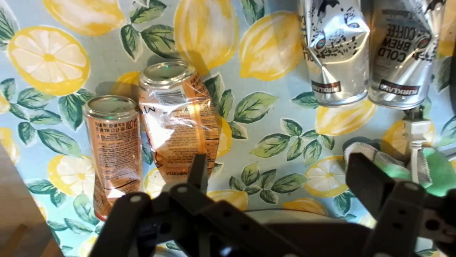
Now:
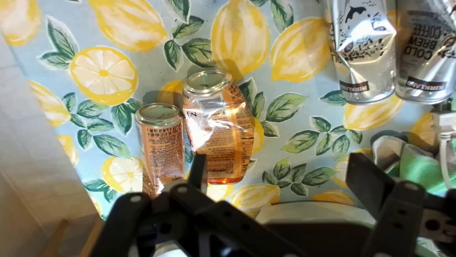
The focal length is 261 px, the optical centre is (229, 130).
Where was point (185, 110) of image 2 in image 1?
[142, 104]
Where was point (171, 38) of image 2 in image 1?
[128, 22]
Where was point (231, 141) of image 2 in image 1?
[195, 142]
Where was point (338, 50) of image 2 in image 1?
[310, 46]
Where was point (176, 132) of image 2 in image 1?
[131, 129]
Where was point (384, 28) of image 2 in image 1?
[358, 25]
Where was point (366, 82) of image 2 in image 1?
[338, 83]
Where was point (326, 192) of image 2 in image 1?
[296, 201]
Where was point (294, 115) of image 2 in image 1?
[264, 117]
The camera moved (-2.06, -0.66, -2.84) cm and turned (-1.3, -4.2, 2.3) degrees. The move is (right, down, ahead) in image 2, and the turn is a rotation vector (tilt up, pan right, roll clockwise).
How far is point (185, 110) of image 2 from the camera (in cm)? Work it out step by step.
In image 1: (142, 104)
Lens distortion: small
With the camera's turn undone = (142, 104) rotated by (1.3, 4.2, -2.3) degrees = (162, 102)
Disparity in x = 162 - 185 = -23 px
Pixels from centre = 162 - 229 = -67 px
Depth = (focal length · move right - pixels from centre · move ahead) / disparity = (261 · (-2.06) - (-67) · (-2.84)) / (-23) = (-537.66 - 190.28) / (-23) = -727.94 / (-23) = 31.6 cm
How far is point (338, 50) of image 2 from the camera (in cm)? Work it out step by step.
In image 1: (310, 46)
Lens distortion: small
With the camera's turn undone = (310, 46) rotated by (1.3, 4.2, -2.3) degrees = (329, 33)
Disparity in y = 33 - 50 = -17 px
Pixels from centre = 33 - 130 = -97 px
Depth = (focal length · move down - pixels from centre · move ahead) / disparity = (261 · (-0.66) - (-97) · (-2.84)) / (-17) = (-172.26 - 275.48) / (-17) = -447.74 / (-17) = 26.3 cm
